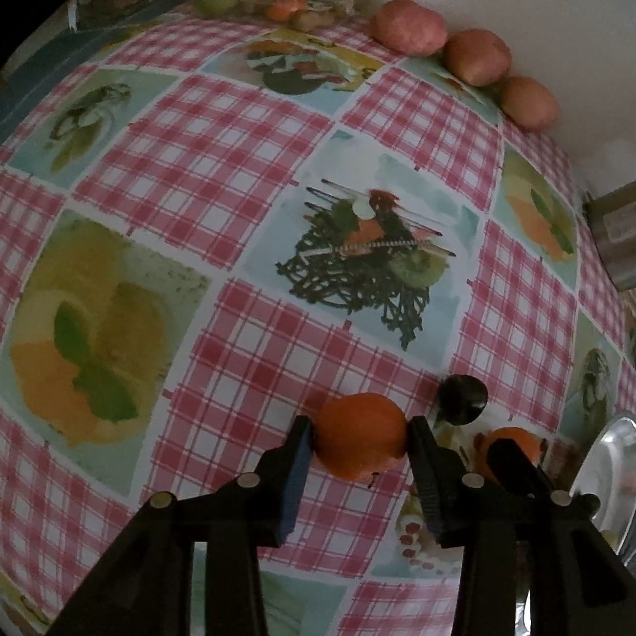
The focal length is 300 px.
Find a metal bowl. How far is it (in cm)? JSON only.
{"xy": [602, 465], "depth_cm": 21.9}
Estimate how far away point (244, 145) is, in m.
0.136
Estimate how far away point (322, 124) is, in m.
0.153
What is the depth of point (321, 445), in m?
0.109
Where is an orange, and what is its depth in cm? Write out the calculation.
Location: (360, 429)
Endpoints: (314, 437), (406, 437)
Size in the image = 406 − 314 = 92 px
Physical size ≈ 3.5 cm
Depth = focal length × physical size ÷ size in the image = 300 × 3.5 ÷ 92 = 11.4 cm
